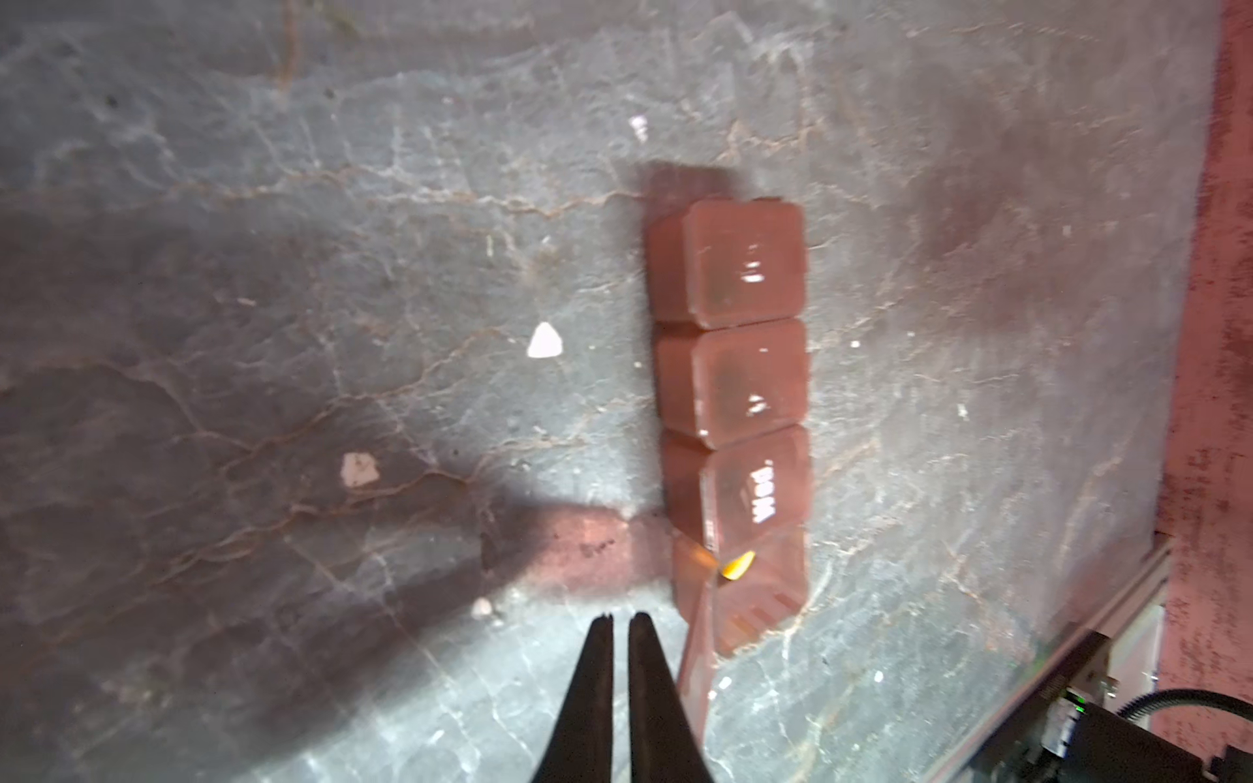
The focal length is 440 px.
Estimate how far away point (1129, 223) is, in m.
0.31
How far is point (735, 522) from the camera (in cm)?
11.8
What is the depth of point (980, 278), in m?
0.21
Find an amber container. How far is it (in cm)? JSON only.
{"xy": [724, 251], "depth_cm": 10.7}
